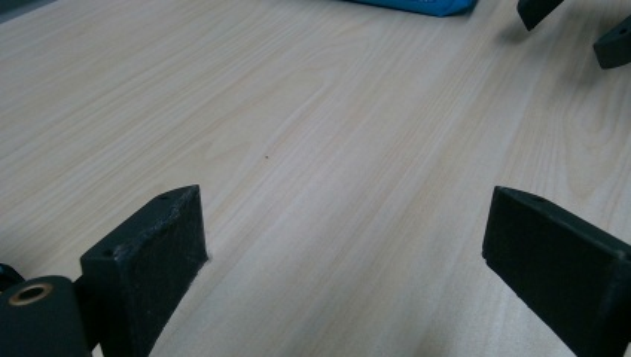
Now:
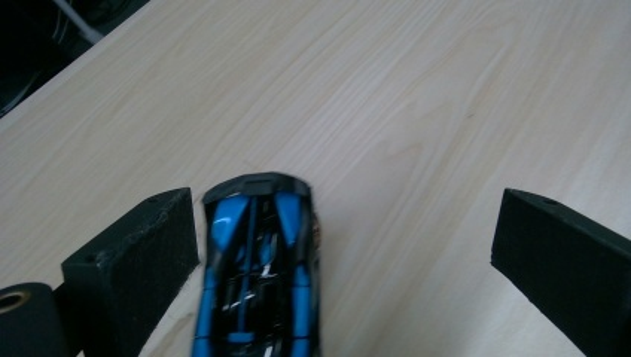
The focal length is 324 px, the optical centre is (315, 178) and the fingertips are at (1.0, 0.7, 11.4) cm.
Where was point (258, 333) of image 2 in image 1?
out of view
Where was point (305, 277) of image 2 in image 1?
out of view
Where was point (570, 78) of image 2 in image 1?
[382, 118]
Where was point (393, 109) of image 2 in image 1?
[185, 148]
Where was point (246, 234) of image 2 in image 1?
out of view
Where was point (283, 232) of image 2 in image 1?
out of view
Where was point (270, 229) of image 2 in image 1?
out of view
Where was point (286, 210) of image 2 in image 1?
out of view
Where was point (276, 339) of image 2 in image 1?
out of view
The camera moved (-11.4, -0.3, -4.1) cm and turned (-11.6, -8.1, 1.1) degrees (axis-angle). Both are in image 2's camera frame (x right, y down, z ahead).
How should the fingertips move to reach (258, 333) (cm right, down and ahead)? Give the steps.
Same point in image 1: out of view, so can't triangulate
Estimated depth ~ 15.2 cm
Right of the camera = (x - centre x) * depth / focal length = (258 - 315) * 15.2 / 324 = -2.7 cm
Down from the camera = (y - centre y) * depth / focal length = (333 - 178) * 15.2 / 324 = 7.3 cm
From the fingertips = (right, down, depth) - fingertips = (-2.7, 7.3, 15.2) - (1.0, 0.7, 11.4) = (-3.7, 6.6, 3.8) cm
Between the fingers? no
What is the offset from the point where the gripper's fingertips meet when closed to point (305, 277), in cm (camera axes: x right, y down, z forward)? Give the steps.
Same point in image 1: out of view, so can't triangulate
Estimated depth ~ 16.4 cm
Right of the camera = (x - centre x) * depth / focal length = (305 - 315) * 16.4 / 324 = -0.5 cm
Down from the camera = (y - centre y) * depth / focal length = (277 - 178) * 16.4 / 324 = 5.0 cm
From the fingertips = (right, down, depth) - fingertips = (-0.5, 5.0, 16.4) - (1.0, 0.7, 11.4) = (-1.5, 4.3, 5.0) cm
Between the fingers? no
